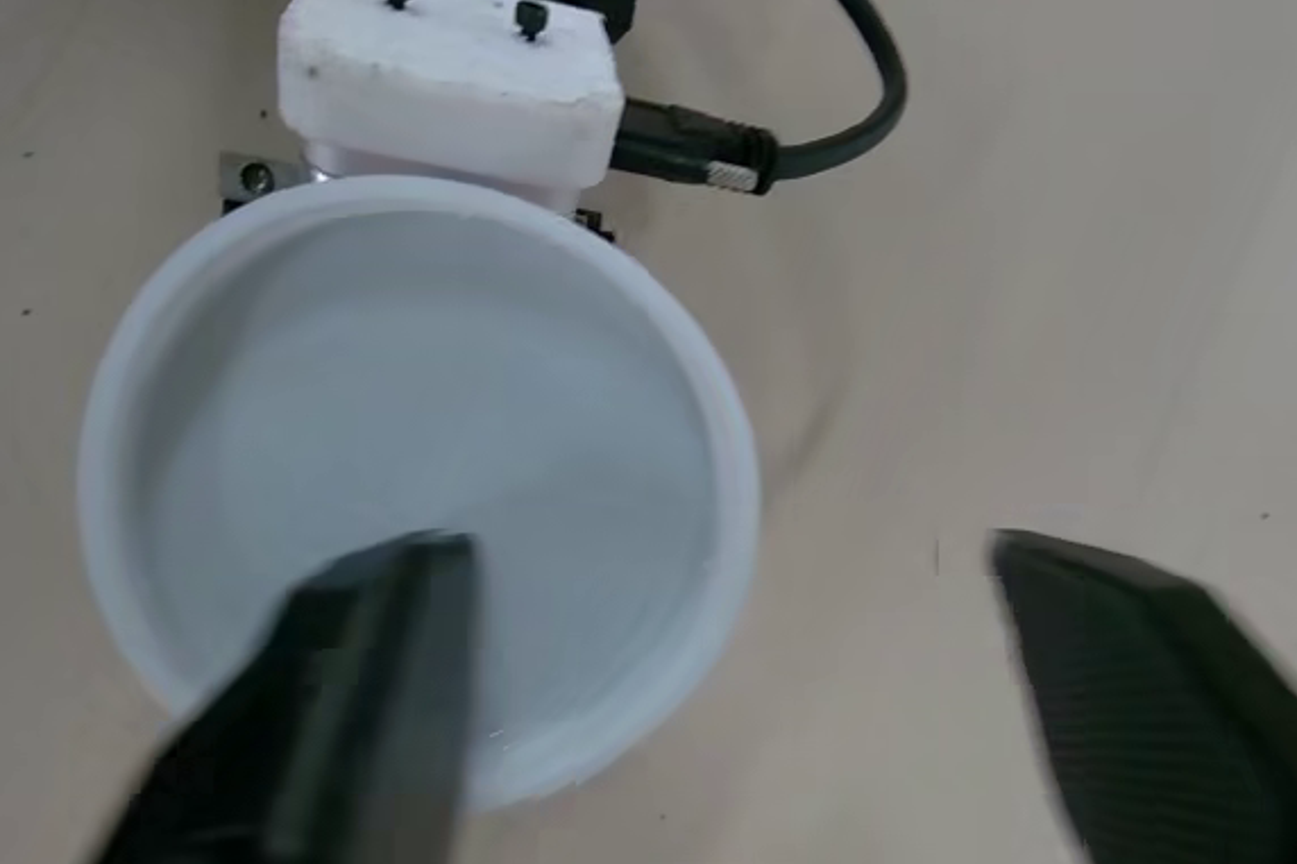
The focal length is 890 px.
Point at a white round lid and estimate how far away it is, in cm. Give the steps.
Pixel: (413, 470)
Endpoints: (96, 382), (749, 580)
Apparent span = √((749 - 96)² + (580 - 382)²) = 682 px
Real span ≈ 7.3 cm
Distance from the camera = focal length · real span / apparent span = 890 · 7.3 / 682 = 9.5 cm
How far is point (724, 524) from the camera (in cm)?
10.3
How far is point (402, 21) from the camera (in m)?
0.130
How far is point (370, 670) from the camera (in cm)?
6.5
